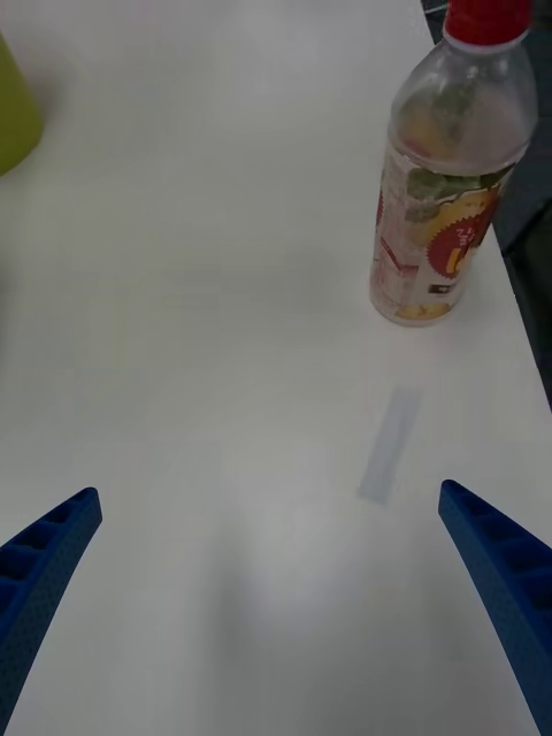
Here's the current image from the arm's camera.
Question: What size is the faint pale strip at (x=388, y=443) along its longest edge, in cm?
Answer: 8 cm

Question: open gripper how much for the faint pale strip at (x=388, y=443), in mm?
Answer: 19 mm

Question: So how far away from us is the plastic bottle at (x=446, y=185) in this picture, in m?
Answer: 0.22 m

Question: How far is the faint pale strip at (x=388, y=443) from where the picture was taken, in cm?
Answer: 30 cm

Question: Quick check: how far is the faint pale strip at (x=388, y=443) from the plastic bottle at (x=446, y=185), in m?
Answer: 0.16 m

